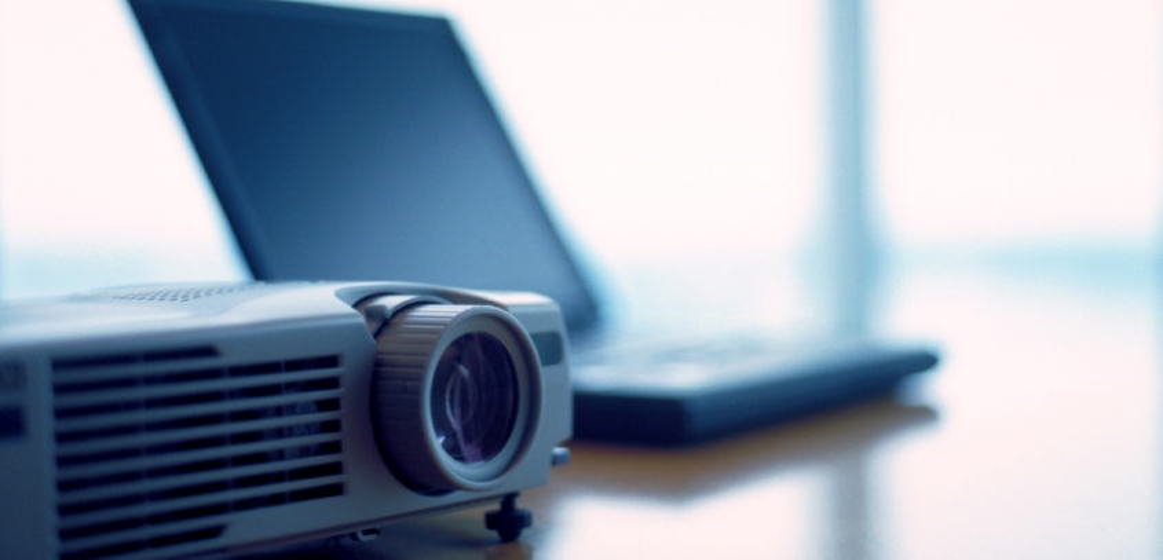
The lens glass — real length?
4.2 centimetres.
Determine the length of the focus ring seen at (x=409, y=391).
5.1 centimetres.
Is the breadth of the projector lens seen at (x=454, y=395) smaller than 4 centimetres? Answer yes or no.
No.
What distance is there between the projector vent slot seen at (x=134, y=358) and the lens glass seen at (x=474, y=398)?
11.8 centimetres.
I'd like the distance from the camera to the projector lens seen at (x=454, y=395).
52.1 centimetres.
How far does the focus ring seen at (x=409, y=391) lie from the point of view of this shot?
48.7 centimetres.
